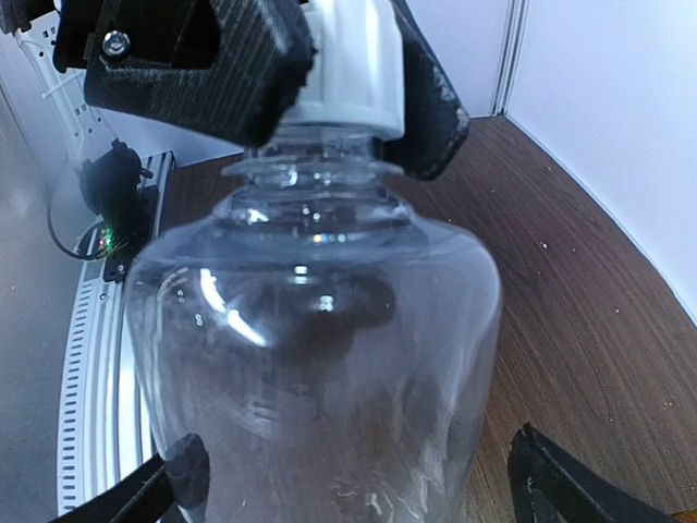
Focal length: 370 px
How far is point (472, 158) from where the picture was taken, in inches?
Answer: 24.2
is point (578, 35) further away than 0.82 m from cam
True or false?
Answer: False
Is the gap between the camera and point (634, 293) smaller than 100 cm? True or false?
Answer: True
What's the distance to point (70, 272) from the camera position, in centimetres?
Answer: 44.0
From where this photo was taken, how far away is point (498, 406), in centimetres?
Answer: 33.1
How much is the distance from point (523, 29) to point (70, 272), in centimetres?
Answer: 94.2
